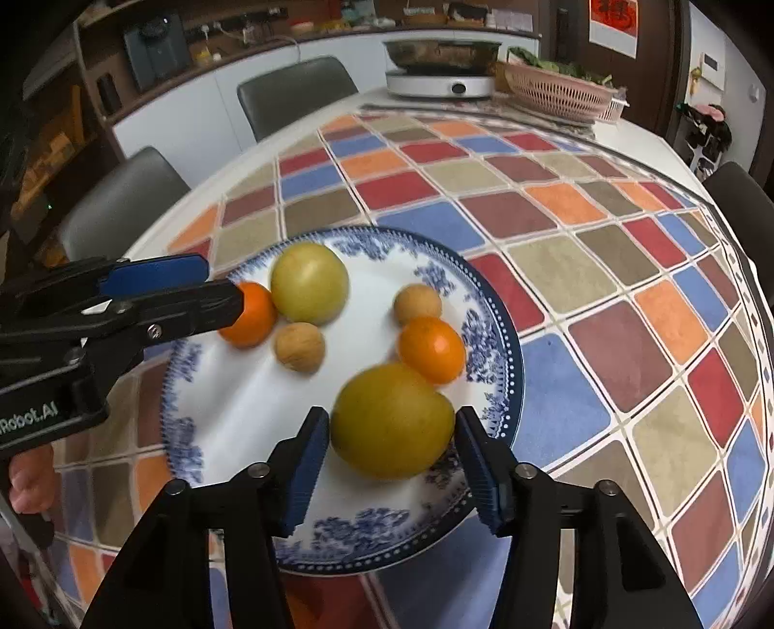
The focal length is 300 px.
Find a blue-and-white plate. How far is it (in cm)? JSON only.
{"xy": [339, 537], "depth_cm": 10.6}
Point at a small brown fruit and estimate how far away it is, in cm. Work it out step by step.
Position in the image: (300, 348)
Endpoints: (299, 322), (299, 372)
Span in the image = 372 - 322 = 50 px
Real span ≈ 2.6 cm
Depth = focal length * real span / span in the image = 300 * 2.6 / 50 = 15.6 cm
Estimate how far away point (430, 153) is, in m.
0.306
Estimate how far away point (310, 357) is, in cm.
14.9
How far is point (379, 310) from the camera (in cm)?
17.9
